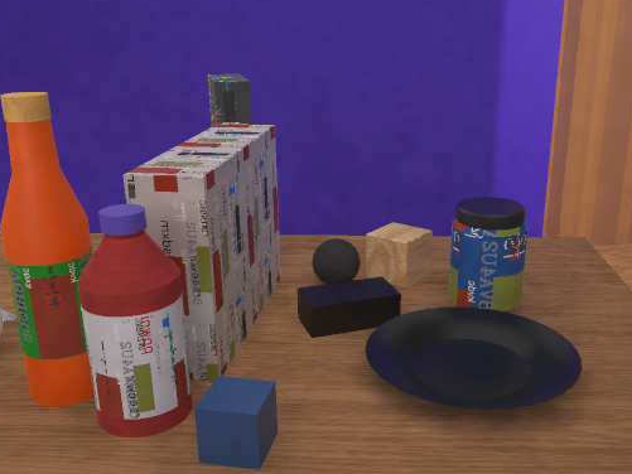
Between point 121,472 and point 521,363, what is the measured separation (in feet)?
1.062

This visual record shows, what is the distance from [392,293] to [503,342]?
0.368 ft

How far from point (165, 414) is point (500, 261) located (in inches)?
13.16

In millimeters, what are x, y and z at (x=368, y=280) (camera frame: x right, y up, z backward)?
(53, -43, -679)

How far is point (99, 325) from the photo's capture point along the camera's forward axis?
1.542 feet

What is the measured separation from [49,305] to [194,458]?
15.5 centimetres

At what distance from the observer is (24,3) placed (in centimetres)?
112.0

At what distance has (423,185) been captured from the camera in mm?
1157

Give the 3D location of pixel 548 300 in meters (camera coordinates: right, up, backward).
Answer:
(0.240, -0.066, -0.698)

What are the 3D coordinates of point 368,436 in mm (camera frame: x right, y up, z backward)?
(38, -142, -485)

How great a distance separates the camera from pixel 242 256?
618 millimetres

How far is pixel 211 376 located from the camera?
0.562 metres

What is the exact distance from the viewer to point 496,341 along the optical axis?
60.6 cm

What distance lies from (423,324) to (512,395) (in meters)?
0.125

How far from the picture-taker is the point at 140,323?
0.468m

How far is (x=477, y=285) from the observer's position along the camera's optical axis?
2.153ft

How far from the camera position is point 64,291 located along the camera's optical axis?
511 millimetres
